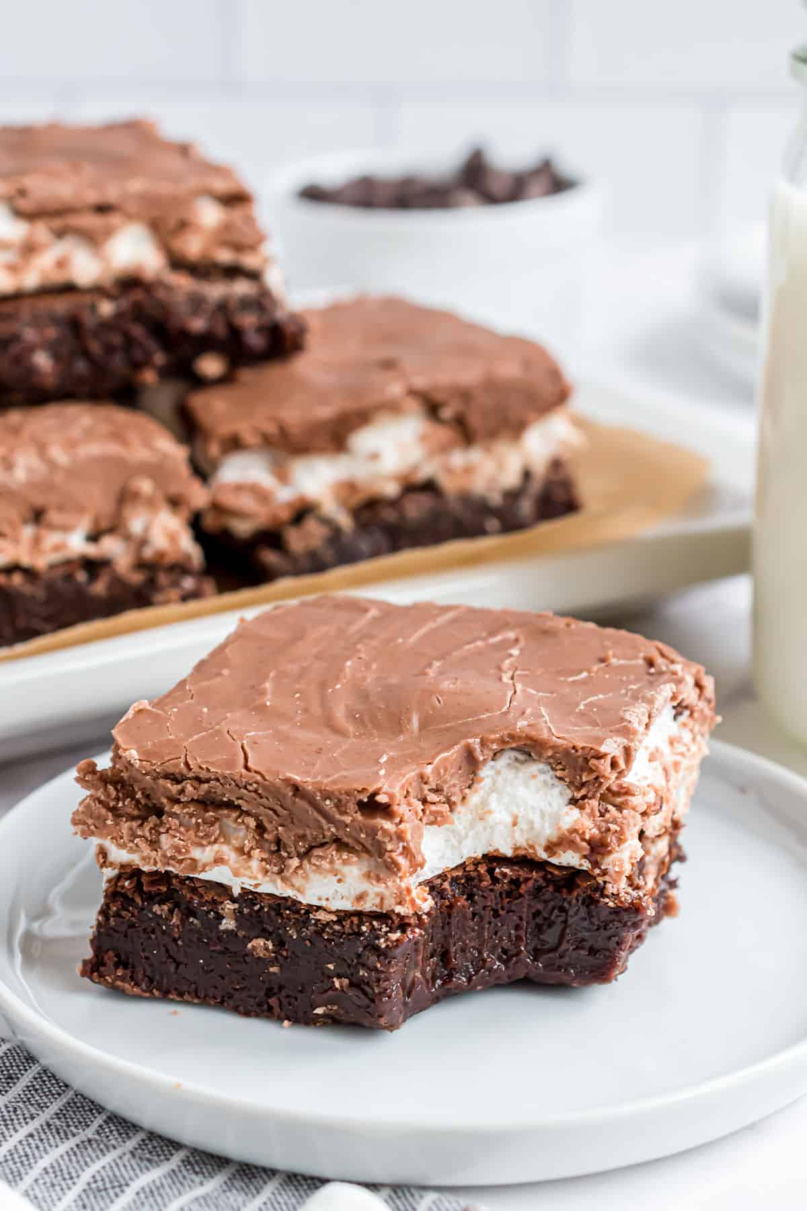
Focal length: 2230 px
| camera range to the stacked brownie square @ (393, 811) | 30.0 cm |
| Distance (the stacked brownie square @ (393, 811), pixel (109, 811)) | 4.2 cm |
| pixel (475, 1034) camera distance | 31.0 cm |
